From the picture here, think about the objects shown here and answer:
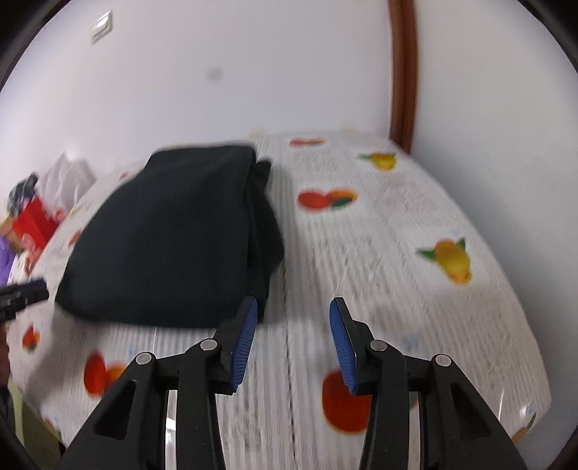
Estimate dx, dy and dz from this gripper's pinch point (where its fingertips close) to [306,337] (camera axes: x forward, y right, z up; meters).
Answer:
(0.035, 0.012, -0.037)

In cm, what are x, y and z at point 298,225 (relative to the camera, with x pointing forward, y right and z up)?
(25.9, 0.9, 2.1)

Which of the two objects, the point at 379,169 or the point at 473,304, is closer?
the point at 473,304

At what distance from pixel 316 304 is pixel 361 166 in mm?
275

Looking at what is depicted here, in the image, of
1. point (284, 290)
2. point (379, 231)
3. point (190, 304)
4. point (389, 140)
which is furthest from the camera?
point (389, 140)

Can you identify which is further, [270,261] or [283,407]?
[270,261]

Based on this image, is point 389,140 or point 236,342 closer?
point 236,342

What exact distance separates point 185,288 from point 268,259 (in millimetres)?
81

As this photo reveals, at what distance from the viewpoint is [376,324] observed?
165 mm

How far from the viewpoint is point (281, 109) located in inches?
19.75

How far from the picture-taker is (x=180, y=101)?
0.462 metres

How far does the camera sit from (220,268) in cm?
16.9

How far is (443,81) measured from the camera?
286 mm

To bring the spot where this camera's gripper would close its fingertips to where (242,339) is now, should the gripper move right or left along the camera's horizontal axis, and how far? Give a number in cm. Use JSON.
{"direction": "left", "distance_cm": 2.0}

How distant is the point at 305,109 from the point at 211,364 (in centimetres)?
58.9

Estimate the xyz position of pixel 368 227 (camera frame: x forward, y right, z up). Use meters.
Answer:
(0.247, 0.091, 0.018)

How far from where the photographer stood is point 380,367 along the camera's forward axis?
65 millimetres

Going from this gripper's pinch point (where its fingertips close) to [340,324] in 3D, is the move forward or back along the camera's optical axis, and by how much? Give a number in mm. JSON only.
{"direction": "back", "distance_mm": 33}

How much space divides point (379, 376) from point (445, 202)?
1.031ft

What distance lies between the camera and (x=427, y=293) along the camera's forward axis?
6.97 inches

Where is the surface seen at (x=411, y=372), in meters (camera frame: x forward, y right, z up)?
(0.062, 0.044, -0.047)

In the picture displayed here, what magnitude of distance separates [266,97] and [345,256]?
0.478m

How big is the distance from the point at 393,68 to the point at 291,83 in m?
0.275

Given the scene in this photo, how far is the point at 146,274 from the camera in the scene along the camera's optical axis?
6.35 inches

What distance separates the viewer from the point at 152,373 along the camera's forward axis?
2.26 inches

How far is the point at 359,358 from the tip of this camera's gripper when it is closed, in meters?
0.063

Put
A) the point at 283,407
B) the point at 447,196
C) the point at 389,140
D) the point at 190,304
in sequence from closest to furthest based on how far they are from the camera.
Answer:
the point at 283,407 < the point at 190,304 < the point at 447,196 < the point at 389,140
